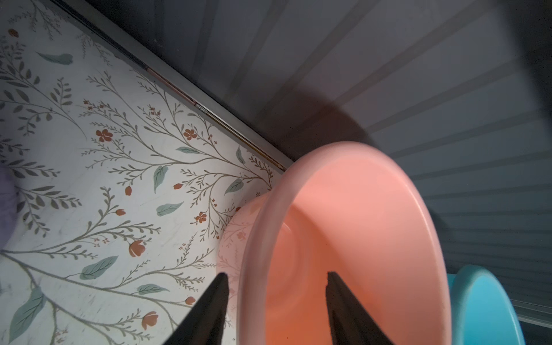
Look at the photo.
farther from camera: the spot at (183, 135) or the pink bucket near (358, 224)? spot at (183, 135)
How far does the pink bucket near (358, 224) sit from the spot at (59, 225)? In meters, please. Leave out the unit. 0.310
For this image, determine the depth of the spot at (469, 235). In meters, please. Leave out the unit. 0.343
What's the distance to the spot at (237, 145) from the camera position? In meters, please. Leave out the unit. 0.306
Pick the nearer of the spot at (352, 303) and the spot at (400, 246). spot at (352, 303)
what depth is the spot at (59, 225) at
In meters, please. Leave out the unit. 0.192
distance from the spot at (400, 246) to the spot at (237, 145)? In meters, please. Leave out the unit. 0.243
Next, the distance between the spot at (352, 303) and the spot at (183, 135). In meters, please. Leave out the unit. 0.266
